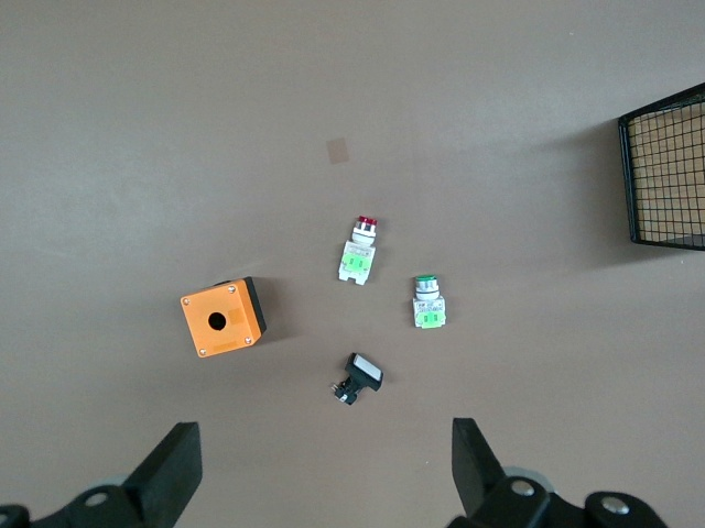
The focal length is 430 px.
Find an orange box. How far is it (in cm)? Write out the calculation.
Pixel: (224, 312)
Edge pixels: (215, 286), (234, 349)
Size in the image = √((234 − 215)² + (349 − 286)²) = 66 px
Real size ≈ 7.8 cm
Depth = focal length × real size ÷ size in the image = 430 × 7.8 ÷ 66 = 50.8 cm
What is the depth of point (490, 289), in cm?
54.7
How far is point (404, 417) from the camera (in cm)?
57.7
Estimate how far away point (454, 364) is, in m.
0.563
